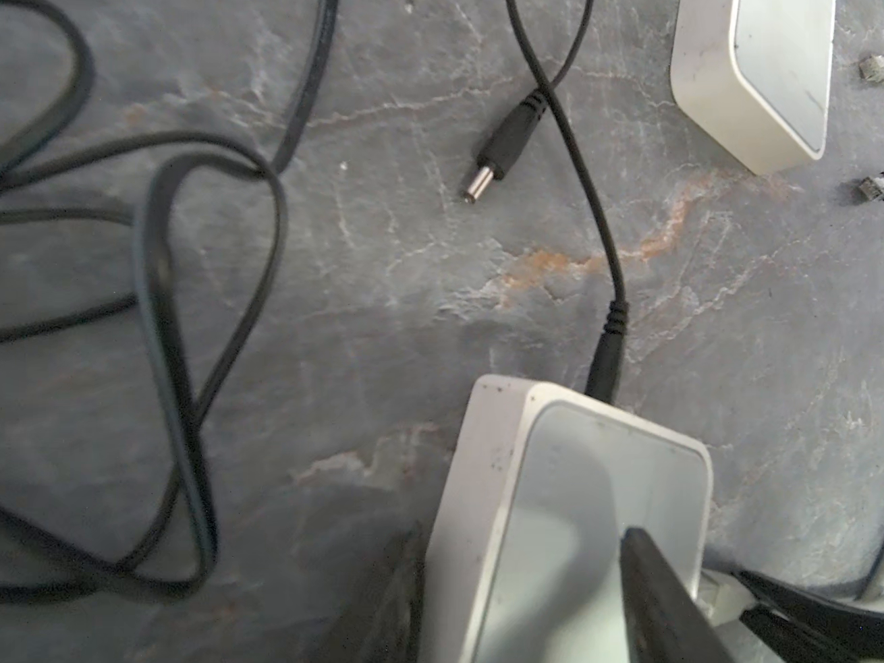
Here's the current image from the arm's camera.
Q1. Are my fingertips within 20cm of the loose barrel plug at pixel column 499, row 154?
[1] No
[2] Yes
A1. 2

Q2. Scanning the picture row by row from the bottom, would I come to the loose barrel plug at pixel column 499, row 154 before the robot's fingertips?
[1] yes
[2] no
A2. 2

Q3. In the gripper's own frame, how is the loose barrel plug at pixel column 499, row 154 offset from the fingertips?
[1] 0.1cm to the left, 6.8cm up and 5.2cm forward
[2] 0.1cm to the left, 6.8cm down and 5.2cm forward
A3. 1

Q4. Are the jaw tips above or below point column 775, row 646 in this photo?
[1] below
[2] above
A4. 2

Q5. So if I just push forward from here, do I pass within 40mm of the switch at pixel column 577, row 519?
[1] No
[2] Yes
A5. 2

